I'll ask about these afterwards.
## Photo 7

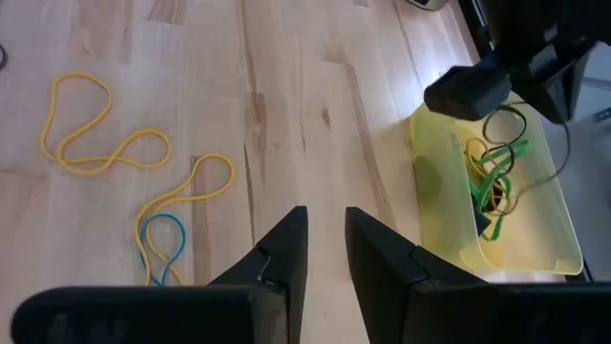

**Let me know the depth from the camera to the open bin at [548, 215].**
The camera is 0.305 m from the open bin at [548, 215].

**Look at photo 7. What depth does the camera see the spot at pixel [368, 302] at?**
Roughly 0.083 m from the viewpoint.

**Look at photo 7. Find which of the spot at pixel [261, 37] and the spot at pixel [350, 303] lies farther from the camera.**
My answer is the spot at pixel [261, 37].

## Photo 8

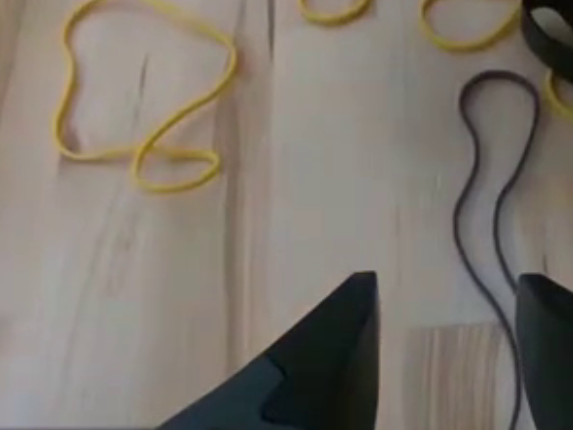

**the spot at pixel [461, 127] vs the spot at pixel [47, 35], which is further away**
My answer is the spot at pixel [47, 35].

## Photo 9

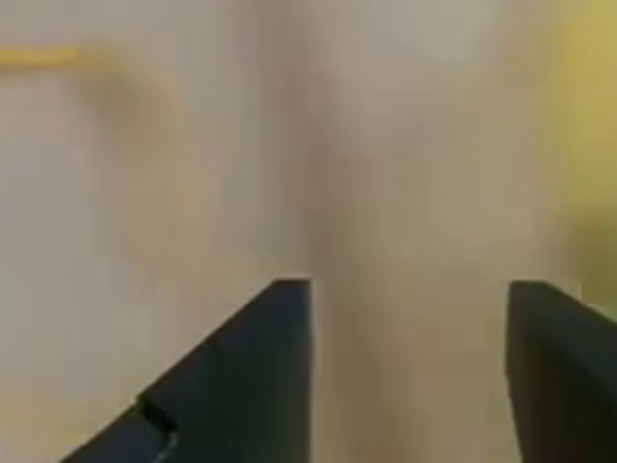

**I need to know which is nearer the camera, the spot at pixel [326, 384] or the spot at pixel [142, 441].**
It looks like the spot at pixel [142, 441] is nearer.

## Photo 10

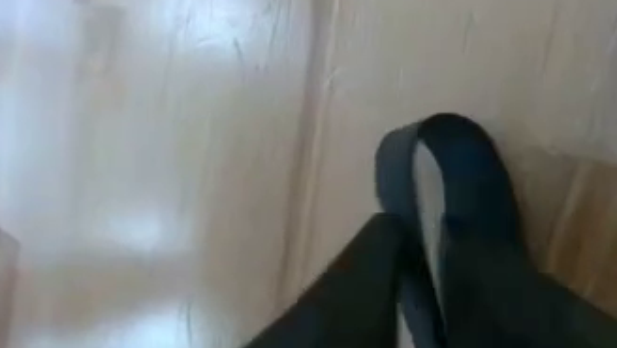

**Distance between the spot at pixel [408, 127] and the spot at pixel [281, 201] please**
I get 0.046 m.

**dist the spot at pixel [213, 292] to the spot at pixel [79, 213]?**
About 0.073 m.

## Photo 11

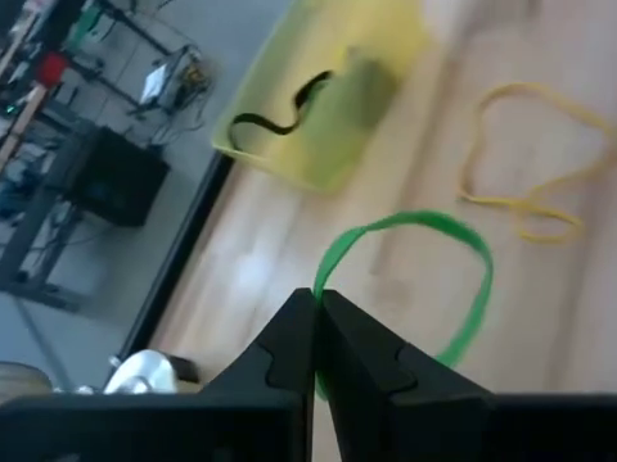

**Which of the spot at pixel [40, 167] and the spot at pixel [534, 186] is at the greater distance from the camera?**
The spot at pixel [40, 167] is deeper.

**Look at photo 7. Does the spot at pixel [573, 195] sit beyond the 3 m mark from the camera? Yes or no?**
No

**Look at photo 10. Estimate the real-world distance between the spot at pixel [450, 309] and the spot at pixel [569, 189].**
It comes to 0.033 m.

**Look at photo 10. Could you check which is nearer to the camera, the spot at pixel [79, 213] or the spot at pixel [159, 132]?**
Going with the spot at pixel [159, 132].

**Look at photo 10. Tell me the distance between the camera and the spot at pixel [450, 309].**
Its depth is about 0.095 m.

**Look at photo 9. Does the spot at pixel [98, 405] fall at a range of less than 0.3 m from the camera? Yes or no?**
Yes

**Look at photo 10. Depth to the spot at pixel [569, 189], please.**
0.106 m from the camera.

